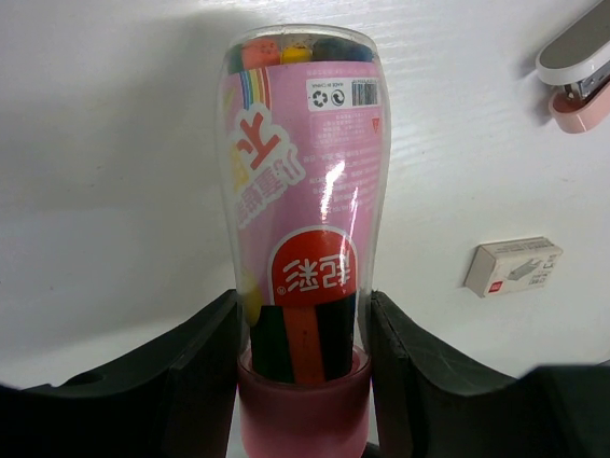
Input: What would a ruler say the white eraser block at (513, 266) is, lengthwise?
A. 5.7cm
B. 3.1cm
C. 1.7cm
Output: A. 5.7cm
